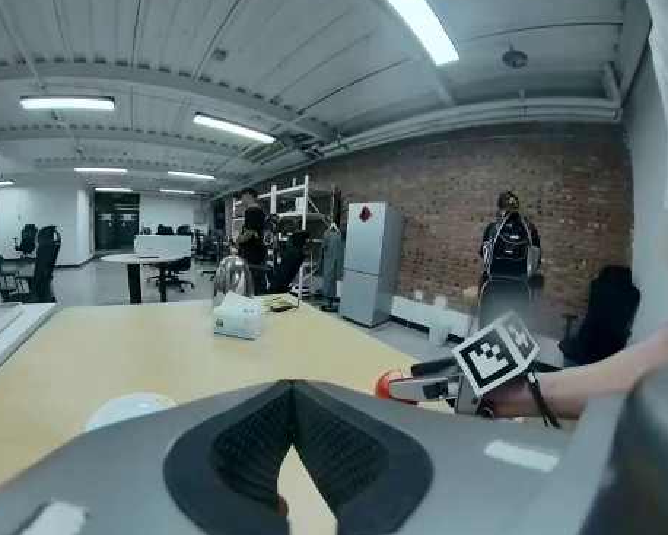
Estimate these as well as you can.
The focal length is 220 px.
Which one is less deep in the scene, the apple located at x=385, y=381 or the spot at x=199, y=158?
the apple located at x=385, y=381

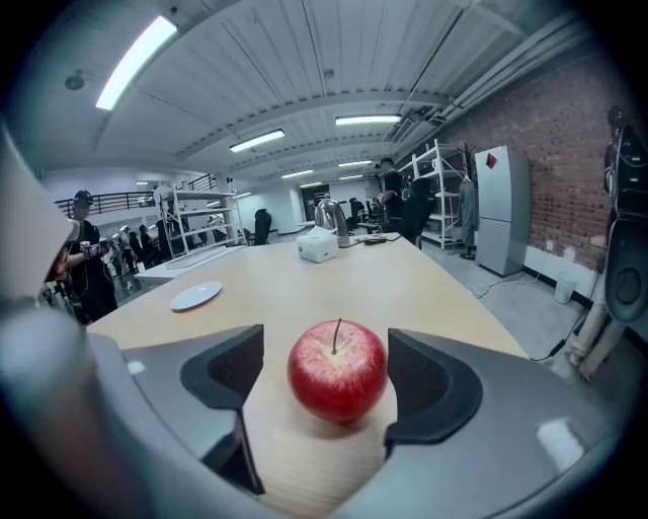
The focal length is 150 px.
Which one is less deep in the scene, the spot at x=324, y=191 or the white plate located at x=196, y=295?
the white plate located at x=196, y=295

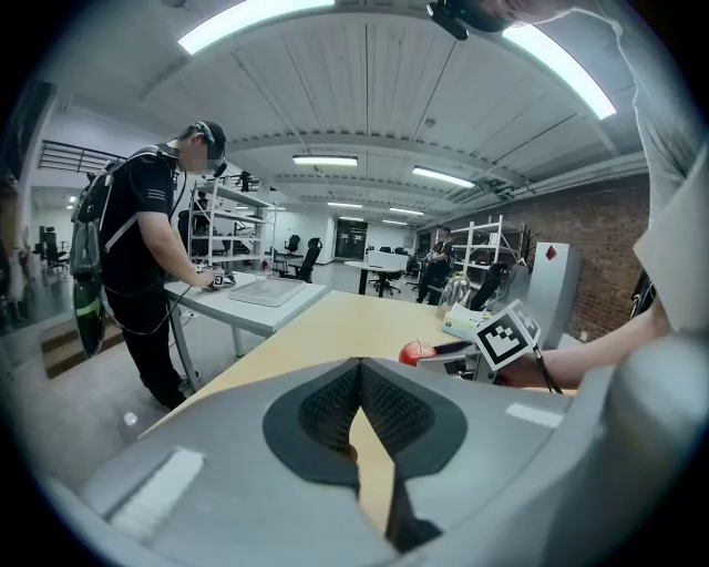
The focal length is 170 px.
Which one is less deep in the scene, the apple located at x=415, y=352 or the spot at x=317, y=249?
the apple located at x=415, y=352

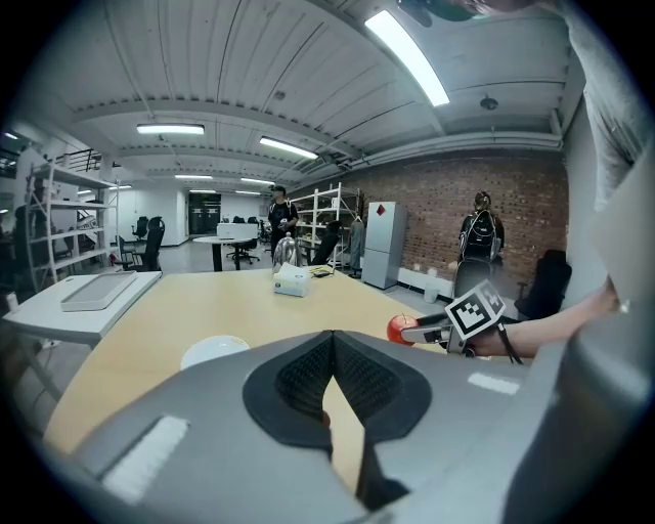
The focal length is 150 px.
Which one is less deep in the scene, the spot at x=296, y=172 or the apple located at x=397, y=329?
the apple located at x=397, y=329

